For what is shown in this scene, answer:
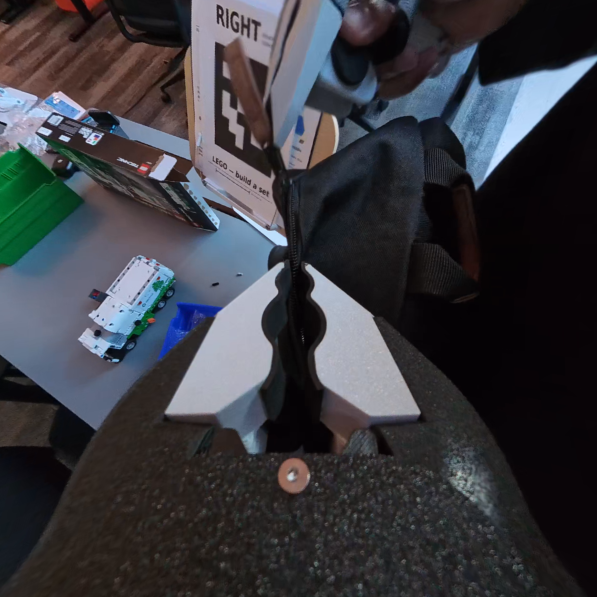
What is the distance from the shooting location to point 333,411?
70mm

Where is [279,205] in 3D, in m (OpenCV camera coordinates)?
(-0.011, -0.055, 0.153)

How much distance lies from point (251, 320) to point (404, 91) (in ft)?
0.70

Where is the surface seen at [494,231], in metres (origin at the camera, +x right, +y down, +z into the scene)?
(0.130, -0.045, 0.172)

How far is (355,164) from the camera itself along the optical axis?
0.431ft

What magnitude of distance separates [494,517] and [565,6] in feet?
0.90

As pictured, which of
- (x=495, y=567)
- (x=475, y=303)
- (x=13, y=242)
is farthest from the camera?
(x=13, y=242)

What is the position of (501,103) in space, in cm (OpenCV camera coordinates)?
(128.5, -123.8, 162.9)

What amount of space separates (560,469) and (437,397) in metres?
0.12

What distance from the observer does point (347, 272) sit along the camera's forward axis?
0.427 feet

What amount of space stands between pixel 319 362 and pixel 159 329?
634 millimetres

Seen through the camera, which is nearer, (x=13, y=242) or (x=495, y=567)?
(x=495, y=567)

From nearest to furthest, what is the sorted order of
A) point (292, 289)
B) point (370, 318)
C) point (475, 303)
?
point (370, 318), point (292, 289), point (475, 303)

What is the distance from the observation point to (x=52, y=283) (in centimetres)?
69.0

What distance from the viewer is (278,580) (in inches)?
1.53

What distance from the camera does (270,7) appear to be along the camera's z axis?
328 mm

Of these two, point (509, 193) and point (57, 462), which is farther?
point (57, 462)

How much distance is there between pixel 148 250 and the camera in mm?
688

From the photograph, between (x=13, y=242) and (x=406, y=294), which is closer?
(x=406, y=294)

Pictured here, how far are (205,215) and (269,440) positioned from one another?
0.56m

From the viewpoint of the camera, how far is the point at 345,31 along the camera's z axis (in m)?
0.13

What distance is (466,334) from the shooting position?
0.582ft

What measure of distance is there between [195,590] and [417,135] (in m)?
0.19
